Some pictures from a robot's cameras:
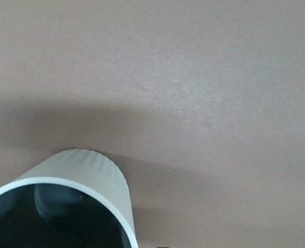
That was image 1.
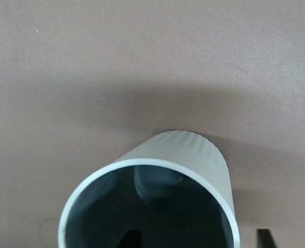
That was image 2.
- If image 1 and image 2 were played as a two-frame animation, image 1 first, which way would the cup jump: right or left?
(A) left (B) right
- B
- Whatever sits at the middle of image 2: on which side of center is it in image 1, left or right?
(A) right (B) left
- B
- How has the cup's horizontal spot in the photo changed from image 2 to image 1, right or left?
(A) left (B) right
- A
